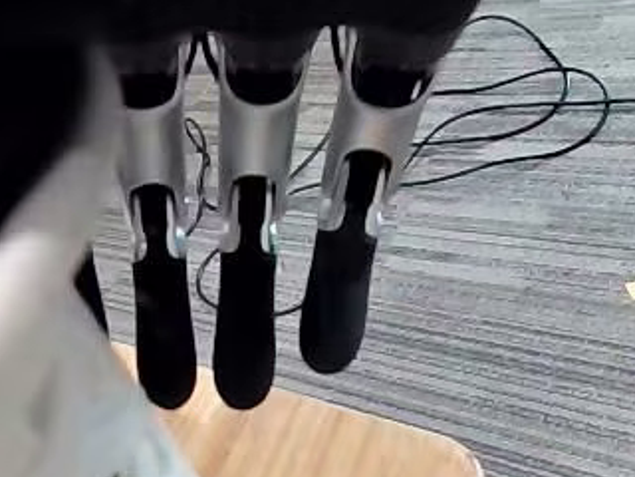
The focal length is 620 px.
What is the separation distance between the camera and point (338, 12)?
71mm

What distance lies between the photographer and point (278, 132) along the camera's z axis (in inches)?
4.32

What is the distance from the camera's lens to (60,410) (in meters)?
0.06

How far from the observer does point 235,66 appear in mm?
86

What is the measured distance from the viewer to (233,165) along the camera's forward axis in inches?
4.61

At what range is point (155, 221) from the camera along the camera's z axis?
0.12 metres

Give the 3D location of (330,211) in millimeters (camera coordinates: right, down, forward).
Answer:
(2, -5, 123)

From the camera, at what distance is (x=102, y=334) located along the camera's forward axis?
65 millimetres

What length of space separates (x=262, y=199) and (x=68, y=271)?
67 mm

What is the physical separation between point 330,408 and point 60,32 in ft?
0.47

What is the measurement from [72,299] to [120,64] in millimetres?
25

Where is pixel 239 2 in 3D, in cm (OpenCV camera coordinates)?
(-0.8, -2.2, 6.5)

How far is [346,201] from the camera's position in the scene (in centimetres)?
12.0

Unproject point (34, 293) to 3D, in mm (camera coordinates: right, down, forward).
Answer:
(-25, 5, 53)

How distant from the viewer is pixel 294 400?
0.592 ft
